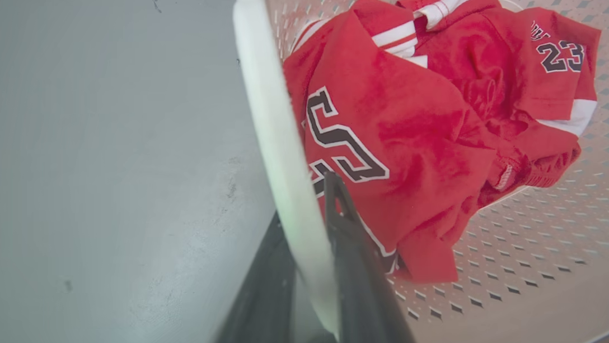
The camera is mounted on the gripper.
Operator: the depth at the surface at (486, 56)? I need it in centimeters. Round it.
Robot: 22
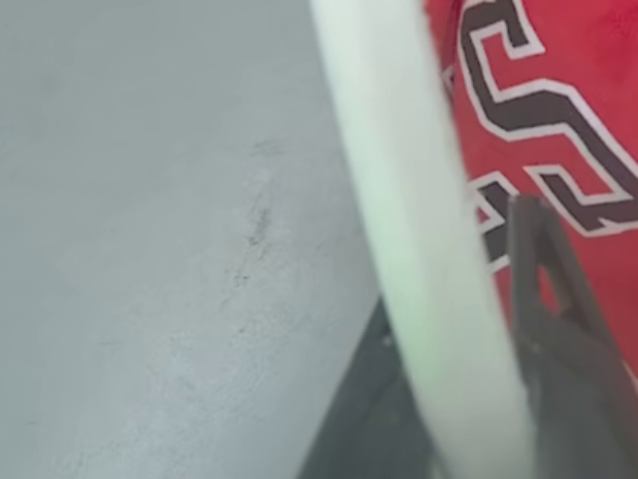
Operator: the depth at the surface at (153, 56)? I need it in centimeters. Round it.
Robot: 39
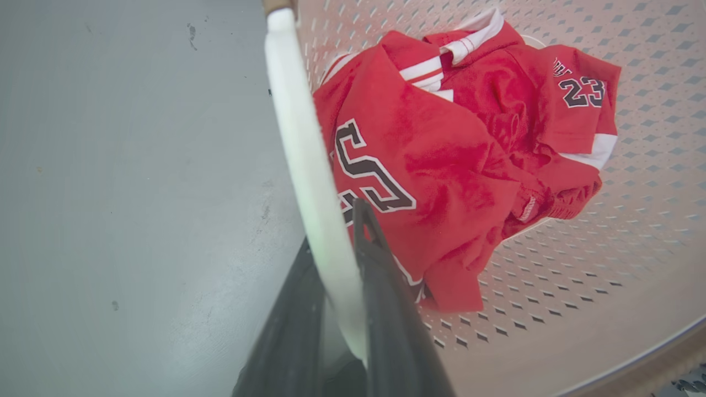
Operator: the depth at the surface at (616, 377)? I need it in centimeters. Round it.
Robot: 20
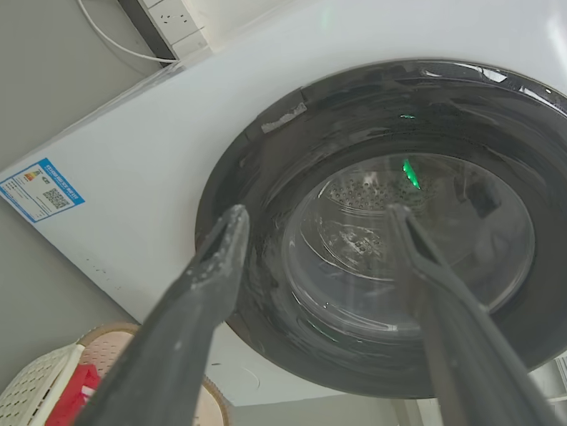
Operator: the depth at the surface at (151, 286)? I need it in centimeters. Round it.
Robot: 56
